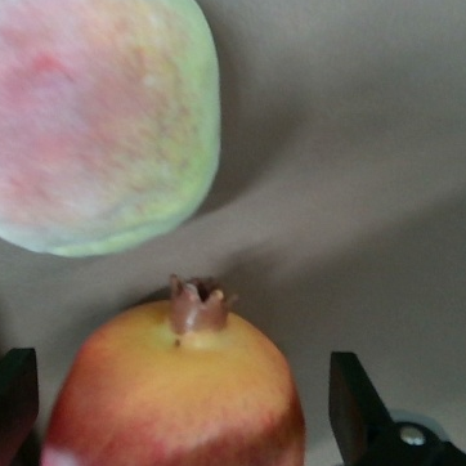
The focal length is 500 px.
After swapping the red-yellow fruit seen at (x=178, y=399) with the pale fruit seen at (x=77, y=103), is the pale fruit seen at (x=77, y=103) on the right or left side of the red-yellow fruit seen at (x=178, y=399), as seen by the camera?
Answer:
right
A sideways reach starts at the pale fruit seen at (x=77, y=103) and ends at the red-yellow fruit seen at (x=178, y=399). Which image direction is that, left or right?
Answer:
right
